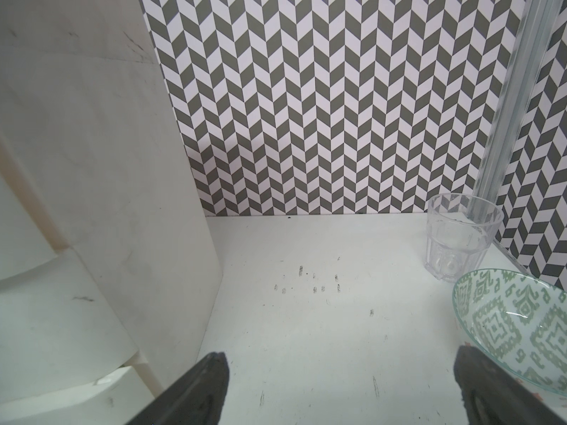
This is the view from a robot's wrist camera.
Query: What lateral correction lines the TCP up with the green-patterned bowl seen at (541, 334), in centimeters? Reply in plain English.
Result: Compared with the fingertips, the green-patterned bowl seen at (541, 334) sits off to the side by 20.1cm right.
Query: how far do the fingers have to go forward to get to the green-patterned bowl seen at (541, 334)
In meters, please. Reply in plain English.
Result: The remaining forward travel before the fingers are even with the green-patterned bowl seen at (541, 334) is 0.093m.
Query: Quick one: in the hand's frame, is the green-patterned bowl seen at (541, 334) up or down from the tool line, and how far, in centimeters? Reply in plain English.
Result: The up/down offset of the green-patterned bowl seen at (541, 334) from the tool axis, in the gripper's own frame, is 10.0cm down.
